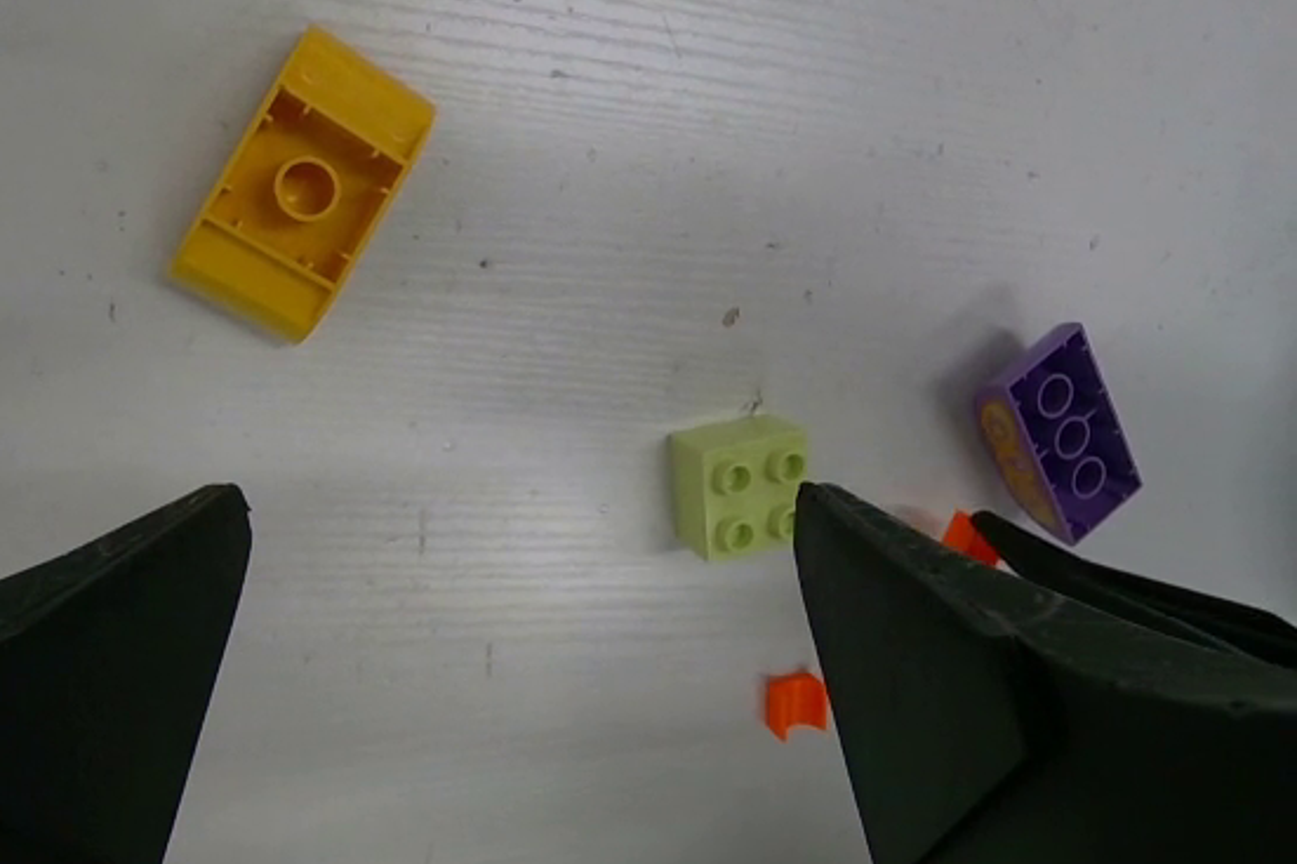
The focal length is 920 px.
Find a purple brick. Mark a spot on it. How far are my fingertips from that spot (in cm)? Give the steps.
Where the fingertips would meet: pixel (514, 504), depth ~ 14.9 cm
Purple brick: pixel (1048, 420), depth ~ 26.9 cm
Ahead = object depth - fingertip depth = 26.9 - 14.9 = 12.0 cm
Right of the fingertips ~ 15.2 cm
Down from the fingertips ~ -1.2 cm
Total distance = sqrt(ahead**2 + right**2 + down**2) = sqrt(12.0**2 + 15.2**2 + (-1.2)**2) = 19.4 cm
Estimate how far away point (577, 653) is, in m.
0.26
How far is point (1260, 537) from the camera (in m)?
0.34
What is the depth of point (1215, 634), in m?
0.22
